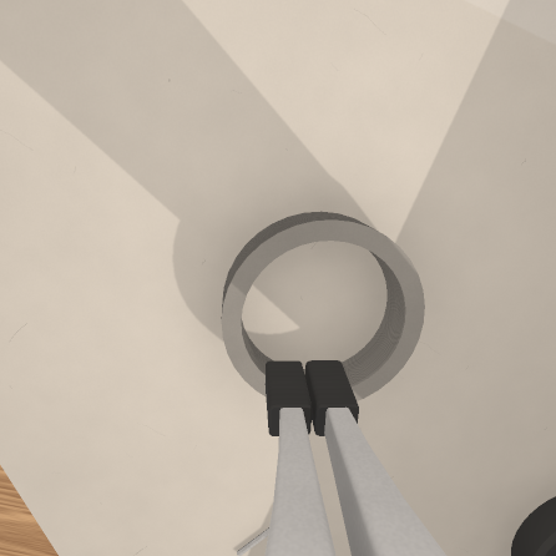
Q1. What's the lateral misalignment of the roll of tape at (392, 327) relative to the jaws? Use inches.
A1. 2.2 in to the right

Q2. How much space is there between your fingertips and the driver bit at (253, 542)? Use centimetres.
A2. 19.0 cm

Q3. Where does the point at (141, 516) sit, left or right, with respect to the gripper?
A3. left

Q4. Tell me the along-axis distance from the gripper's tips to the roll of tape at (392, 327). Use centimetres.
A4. 7.7 cm

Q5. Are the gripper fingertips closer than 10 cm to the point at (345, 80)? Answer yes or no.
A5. no

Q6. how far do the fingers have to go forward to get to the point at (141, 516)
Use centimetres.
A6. 7.7 cm

